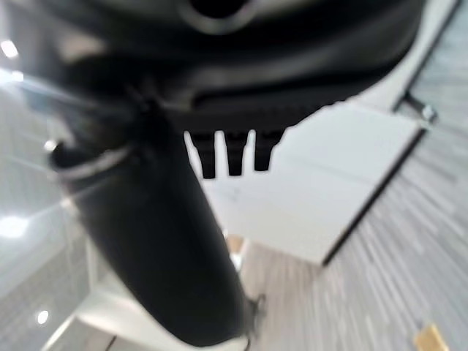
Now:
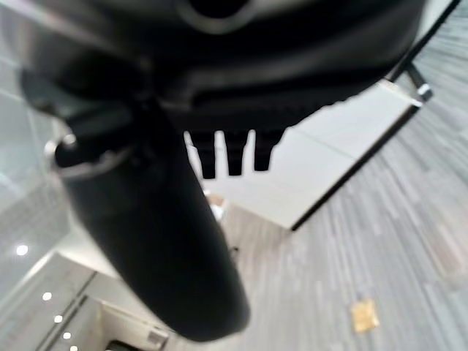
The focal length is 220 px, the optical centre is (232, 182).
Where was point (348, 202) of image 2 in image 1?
[379, 226]
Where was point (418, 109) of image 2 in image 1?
[427, 131]
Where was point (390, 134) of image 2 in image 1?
[406, 155]
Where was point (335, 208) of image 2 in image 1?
[366, 234]
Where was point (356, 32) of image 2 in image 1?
on the gripper
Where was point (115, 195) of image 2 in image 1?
on the gripper
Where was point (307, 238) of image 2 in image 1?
[342, 271]
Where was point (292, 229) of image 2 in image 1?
[323, 264]
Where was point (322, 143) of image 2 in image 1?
[340, 171]
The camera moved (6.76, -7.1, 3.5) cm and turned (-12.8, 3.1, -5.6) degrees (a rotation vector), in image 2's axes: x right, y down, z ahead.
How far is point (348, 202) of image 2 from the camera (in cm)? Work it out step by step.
In image 1: (379, 226)
Lens distortion: small
Without the rotation = (379, 226) rotated by (12.8, -3.1, 5.6) degrees = (357, 188)
Disparity in y = 188 - 202 = -14 px
Pixels from centre = 188 - 182 = 6 px
Depth = (focal length * move down - pixels from centre * move ahead) / disparity = (220 * (-7.1) - 6 * 3.5) / (-14) = (-1562 - 21) / (-14) = -1583 / (-14) = 113.1 cm
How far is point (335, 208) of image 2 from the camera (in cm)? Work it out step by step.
In image 1: (366, 234)
Lens distortion: small
Without the rotation = (366, 234) rotated by (12.8, -3.1, 5.6) degrees = (343, 195)
Disparity in y = 195 - 208 = -13 px
Pixels from centre = 195 - 182 = 13 px
Depth = (focal length * move down - pixels from centre * move ahead) / disparity = (220 * (-7.1) - 13 * 3.5) / (-13) = (-1562 - 45.5) / (-13) = -1607.5 / (-13) = 123.7 cm
